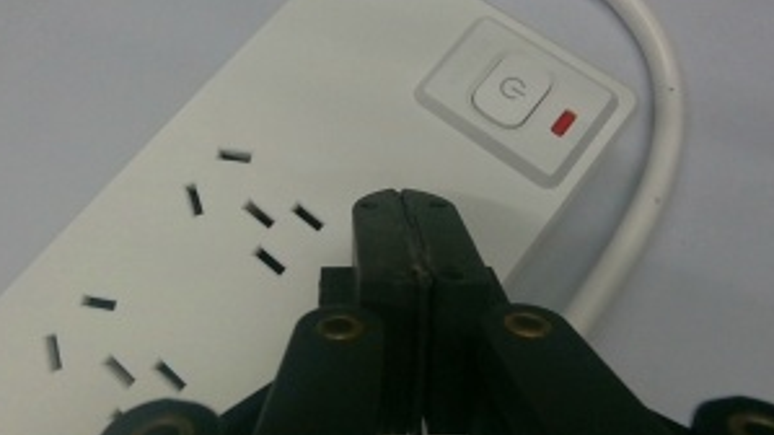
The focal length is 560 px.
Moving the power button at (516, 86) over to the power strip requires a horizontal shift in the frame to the left.
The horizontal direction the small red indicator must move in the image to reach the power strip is left.
